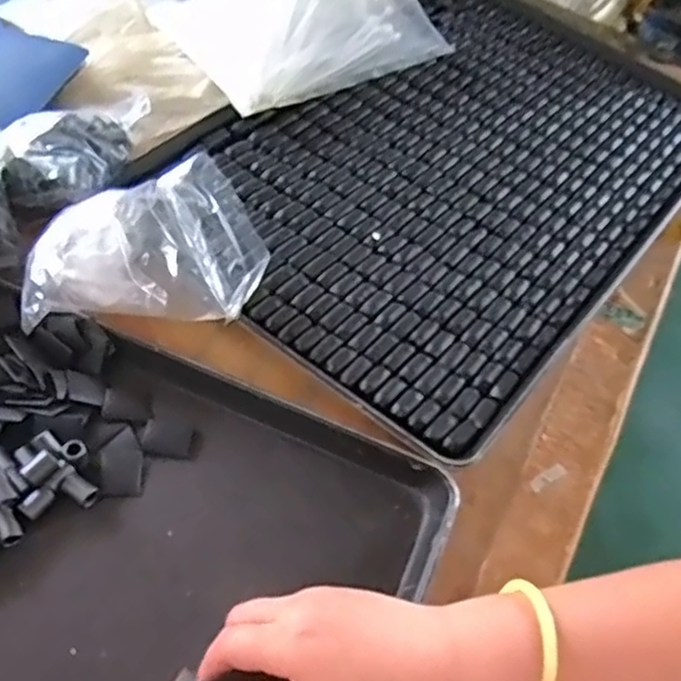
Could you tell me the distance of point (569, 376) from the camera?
23.03 inches

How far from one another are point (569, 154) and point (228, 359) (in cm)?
42.1

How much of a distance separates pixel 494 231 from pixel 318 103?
0.736 ft

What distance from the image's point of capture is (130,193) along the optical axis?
519 millimetres

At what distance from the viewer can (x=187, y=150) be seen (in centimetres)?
65.6

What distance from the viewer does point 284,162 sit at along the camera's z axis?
66.1 centimetres

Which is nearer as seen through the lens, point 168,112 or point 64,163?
point 64,163

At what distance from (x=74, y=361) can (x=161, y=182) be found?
0.476 feet

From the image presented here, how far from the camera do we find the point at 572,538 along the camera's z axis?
1.622ft

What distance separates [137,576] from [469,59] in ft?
2.14

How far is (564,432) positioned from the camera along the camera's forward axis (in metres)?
0.55

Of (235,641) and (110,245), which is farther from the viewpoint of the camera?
(110,245)

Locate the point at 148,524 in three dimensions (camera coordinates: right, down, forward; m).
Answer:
(-0.122, 0.117, 0.443)

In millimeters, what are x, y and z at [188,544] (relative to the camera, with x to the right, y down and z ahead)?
(-96, 129, 438)

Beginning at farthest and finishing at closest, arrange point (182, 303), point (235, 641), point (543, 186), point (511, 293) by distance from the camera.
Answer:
1. point (543, 186)
2. point (511, 293)
3. point (182, 303)
4. point (235, 641)

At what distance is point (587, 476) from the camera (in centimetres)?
52.7

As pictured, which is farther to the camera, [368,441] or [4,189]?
[4,189]

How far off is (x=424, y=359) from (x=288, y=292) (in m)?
0.12

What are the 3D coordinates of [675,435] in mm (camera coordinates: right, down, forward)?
(704, 201, 1467)

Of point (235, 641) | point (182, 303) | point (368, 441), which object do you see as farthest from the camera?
point (182, 303)

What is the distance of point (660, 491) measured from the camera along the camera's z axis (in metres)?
1.39

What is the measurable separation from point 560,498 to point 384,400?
14.8 centimetres

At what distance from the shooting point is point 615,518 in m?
1.35
